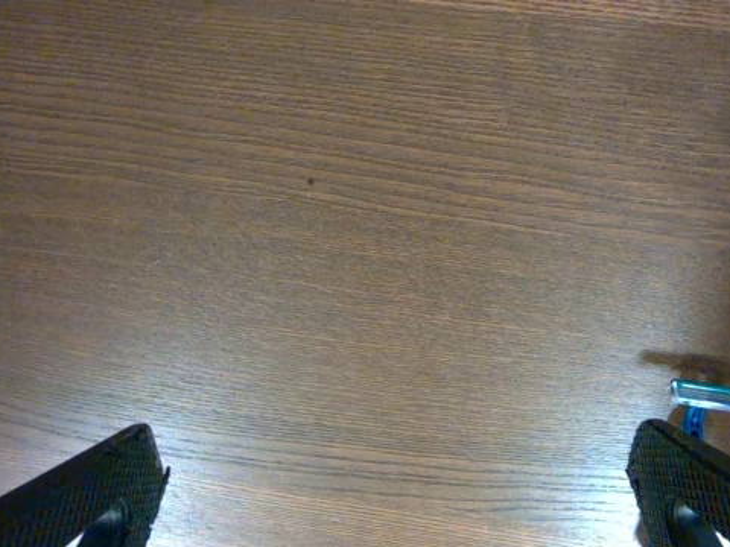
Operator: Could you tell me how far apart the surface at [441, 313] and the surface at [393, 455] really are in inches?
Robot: 3.6in
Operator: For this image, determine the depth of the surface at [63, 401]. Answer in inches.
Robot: 12.4in
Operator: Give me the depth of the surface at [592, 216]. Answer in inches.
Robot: 9.7in
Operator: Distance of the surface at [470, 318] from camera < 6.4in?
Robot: no
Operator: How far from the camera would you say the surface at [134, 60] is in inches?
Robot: 10.6in
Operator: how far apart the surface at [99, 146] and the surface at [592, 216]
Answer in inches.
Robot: 10.5in
